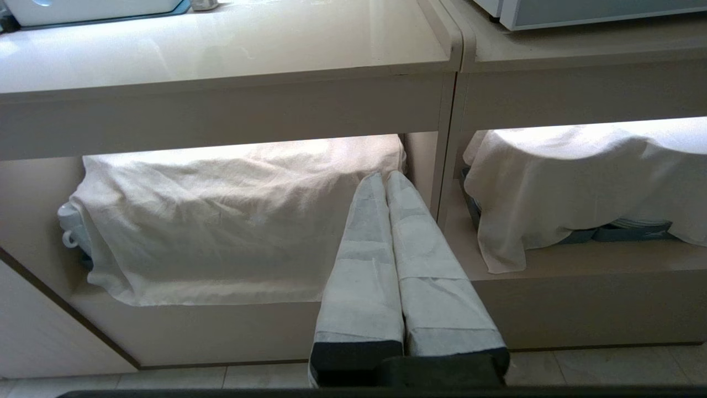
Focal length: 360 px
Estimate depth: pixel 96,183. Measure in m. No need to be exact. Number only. 0.84
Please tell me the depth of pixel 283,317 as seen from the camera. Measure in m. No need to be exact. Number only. 0.88
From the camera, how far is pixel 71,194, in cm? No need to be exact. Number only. 80
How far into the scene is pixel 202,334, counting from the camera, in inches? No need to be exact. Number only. 37
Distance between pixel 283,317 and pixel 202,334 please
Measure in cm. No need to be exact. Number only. 24
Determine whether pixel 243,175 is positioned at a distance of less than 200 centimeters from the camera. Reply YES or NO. YES
